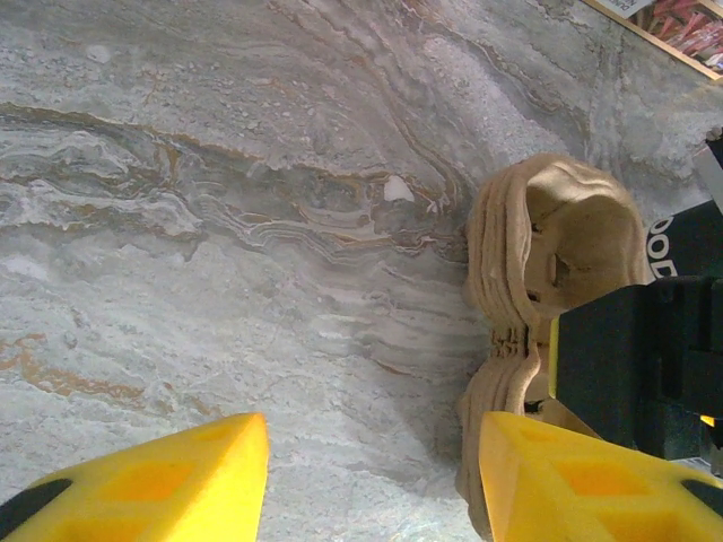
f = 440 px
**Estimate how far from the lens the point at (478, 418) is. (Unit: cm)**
Roughly 22.9 centimetres.

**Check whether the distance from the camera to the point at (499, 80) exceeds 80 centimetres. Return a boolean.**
False

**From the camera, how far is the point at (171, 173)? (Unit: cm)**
Roughly 23.1 centimetres.

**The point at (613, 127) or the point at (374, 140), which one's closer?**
The point at (374, 140).

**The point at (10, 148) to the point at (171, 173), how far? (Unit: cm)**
Roughly 6.9 centimetres.

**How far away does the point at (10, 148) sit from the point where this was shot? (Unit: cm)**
Roughly 20.4 centimetres.

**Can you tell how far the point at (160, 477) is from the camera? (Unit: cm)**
Roughly 7.0 centimetres.

